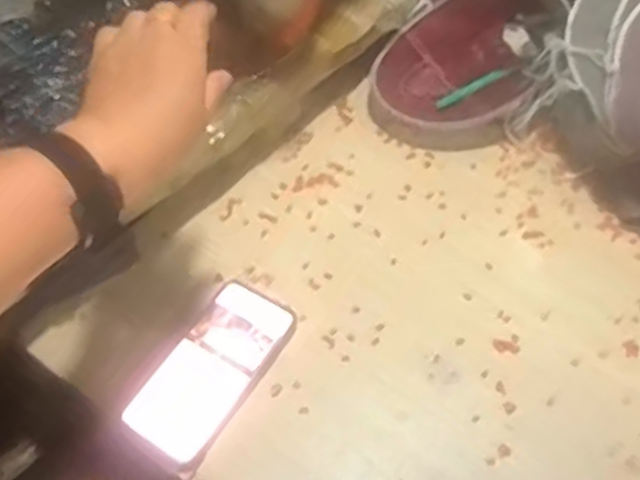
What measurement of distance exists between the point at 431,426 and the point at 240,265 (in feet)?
0.756

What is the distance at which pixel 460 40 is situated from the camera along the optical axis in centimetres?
89.7

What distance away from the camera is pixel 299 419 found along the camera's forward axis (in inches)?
25.65

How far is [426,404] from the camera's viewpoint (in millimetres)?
659

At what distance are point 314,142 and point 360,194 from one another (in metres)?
0.088

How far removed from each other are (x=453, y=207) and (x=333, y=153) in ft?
0.461

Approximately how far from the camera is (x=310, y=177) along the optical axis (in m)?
0.807

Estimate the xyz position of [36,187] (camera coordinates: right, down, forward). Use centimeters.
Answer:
(-15.2, -2.8, 40.6)

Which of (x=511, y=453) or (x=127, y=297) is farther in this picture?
(x=127, y=297)

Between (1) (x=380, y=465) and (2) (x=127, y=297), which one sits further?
(2) (x=127, y=297)

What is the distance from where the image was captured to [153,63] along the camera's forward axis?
48.4 cm

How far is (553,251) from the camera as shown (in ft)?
2.476

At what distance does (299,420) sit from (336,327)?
0.303ft

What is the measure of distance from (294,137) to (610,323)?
368mm

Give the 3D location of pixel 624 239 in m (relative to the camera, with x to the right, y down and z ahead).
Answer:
(0.292, -0.001, 0.767)

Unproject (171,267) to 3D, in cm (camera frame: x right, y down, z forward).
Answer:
(-14.2, 2.6, 73.3)

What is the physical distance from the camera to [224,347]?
26.75 inches

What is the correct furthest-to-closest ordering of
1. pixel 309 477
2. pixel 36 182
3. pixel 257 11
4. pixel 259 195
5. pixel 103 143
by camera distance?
pixel 259 195, pixel 257 11, pixel 309 477, pixel 103 143, pixel 36 182

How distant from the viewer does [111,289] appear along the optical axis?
2.381 feet

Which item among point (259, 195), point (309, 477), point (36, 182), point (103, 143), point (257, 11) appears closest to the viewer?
point (36, 182)

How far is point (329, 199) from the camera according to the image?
79.1 centimetres

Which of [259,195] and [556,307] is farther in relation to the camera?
[259,195]

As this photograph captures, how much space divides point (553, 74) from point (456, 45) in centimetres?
14.0
